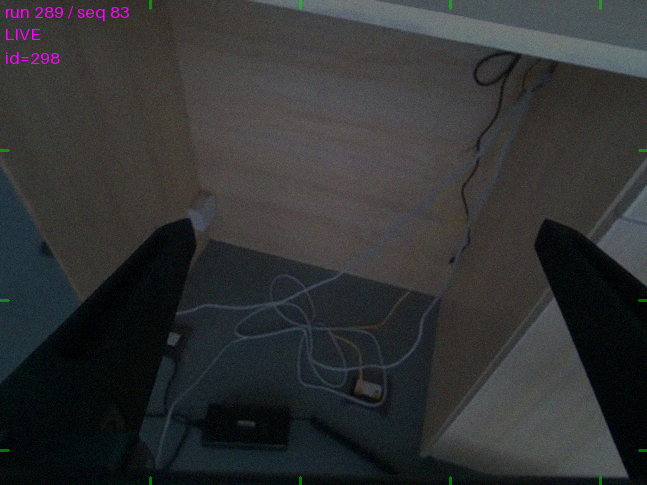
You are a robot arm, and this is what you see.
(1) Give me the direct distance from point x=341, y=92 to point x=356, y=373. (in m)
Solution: 0.720 m.
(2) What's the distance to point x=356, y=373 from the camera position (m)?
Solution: 1.185 m.
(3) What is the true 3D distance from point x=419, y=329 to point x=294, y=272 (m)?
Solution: 0.415 m.
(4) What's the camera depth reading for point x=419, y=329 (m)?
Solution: 1.278 m.
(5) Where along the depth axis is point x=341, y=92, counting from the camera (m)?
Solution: 0.971 m.
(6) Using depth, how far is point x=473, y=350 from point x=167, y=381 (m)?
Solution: 0.778 m.
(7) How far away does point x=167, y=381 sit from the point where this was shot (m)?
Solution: 1.152 m.
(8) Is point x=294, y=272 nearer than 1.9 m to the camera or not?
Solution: Yes.
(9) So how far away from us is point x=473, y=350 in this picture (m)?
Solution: 0.839 m.
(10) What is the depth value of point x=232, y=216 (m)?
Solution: 1.323 m.
